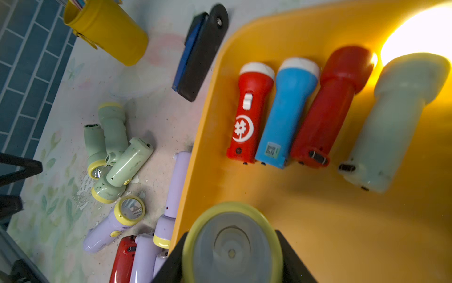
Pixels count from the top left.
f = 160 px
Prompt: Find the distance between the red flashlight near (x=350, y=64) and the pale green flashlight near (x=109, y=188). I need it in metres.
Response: Roughly 0.384 m in a straight line.

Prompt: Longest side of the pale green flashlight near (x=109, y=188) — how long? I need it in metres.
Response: Maybe 0.126 m.

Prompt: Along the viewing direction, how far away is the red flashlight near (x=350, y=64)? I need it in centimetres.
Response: 16.1 cm or so.

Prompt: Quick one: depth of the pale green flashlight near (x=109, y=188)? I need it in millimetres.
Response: The pale green flashlight near (x=109, y=188) sits about 280 mm away.

